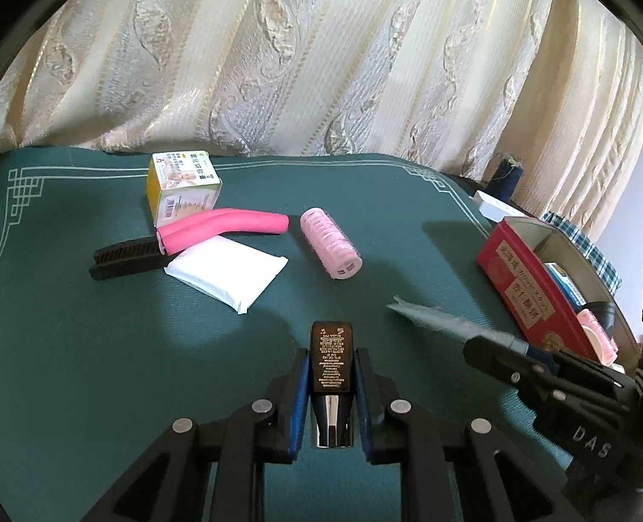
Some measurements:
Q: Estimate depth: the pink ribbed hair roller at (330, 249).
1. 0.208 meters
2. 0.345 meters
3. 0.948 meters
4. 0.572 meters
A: 1.
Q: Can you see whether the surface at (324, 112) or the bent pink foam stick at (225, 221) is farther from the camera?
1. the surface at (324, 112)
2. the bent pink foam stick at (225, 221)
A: 1.
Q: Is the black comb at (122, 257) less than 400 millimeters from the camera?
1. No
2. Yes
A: 2.
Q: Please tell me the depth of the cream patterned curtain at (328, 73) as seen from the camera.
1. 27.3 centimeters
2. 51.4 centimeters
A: 1.
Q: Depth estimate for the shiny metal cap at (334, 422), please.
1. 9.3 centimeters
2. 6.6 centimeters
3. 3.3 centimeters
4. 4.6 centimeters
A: 1.
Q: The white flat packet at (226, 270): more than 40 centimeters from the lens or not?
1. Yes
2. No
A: 2.
